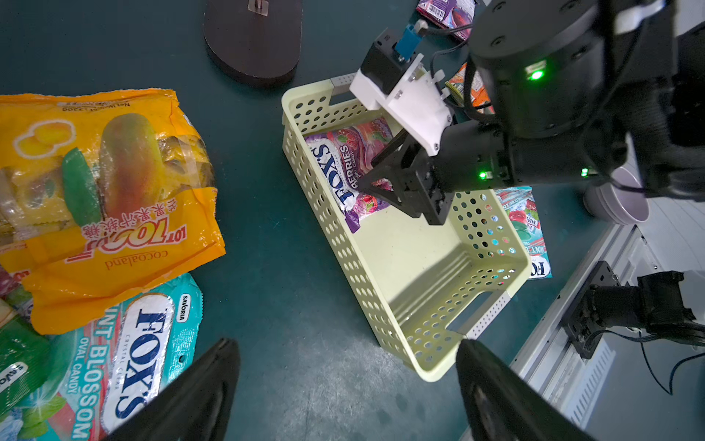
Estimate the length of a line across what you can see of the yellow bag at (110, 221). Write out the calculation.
Real size ≈ 16.9 cm
Endpoints: (105, 93), (114, 305)
Size in pixels = √((114 − 105)² + (305 − 93)²) = 212 px
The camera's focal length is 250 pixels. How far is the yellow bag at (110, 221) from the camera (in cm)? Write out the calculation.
Depth = focal length × real size ÷ size in pixels = 250 × 16.9 ÷ 212 = 19.9 cm
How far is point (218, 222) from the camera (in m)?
0.26
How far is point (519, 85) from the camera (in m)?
0.14
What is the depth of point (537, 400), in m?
0.06
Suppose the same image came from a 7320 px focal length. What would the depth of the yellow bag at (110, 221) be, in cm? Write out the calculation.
Depth = focal length × real size ÷ size in pixels = 7320 × 16.9 ÷ 212 = 583.5 cm
